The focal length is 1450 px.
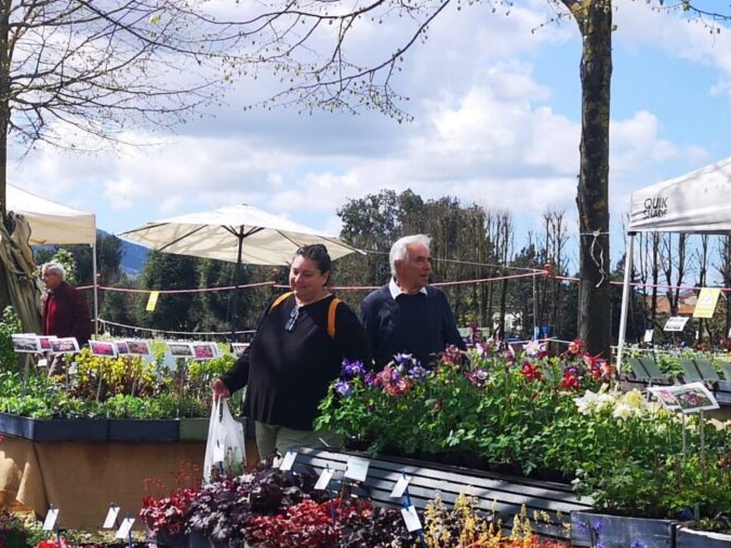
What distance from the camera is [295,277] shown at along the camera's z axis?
6917 millimetres

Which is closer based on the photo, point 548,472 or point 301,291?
point 548,472

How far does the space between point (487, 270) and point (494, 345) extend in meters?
12.1

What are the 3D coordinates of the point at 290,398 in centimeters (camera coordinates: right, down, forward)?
(-36, 59, 683)

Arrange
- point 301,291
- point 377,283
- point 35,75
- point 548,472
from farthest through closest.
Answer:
point 377,283 > point 35,75 > point 301,291 > point 548,472

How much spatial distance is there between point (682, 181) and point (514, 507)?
6882 mm

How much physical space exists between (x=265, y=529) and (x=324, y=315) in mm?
1373

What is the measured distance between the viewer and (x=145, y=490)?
8.38 m

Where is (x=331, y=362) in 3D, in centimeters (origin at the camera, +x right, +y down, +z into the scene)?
(-16, 42, 683)

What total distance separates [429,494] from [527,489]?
46cm

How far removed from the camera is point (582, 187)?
1143 cm

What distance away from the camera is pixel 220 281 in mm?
29134

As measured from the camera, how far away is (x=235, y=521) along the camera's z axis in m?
6.05

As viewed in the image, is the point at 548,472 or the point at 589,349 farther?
the point at 589,349

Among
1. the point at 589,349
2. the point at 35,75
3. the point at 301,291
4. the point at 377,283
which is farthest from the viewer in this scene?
the point at 377,283

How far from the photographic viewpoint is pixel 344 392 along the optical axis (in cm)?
653

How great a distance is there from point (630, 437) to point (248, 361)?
2379 millimetres

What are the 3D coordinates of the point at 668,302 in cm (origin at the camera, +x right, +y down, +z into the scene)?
(375, 37, 1878)

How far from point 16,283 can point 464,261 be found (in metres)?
8.24

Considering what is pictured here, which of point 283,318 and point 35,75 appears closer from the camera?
point 283,318

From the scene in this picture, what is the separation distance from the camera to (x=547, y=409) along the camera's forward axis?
19.8 feet

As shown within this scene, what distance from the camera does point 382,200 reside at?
30137 mm

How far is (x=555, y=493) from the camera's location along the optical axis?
543cm
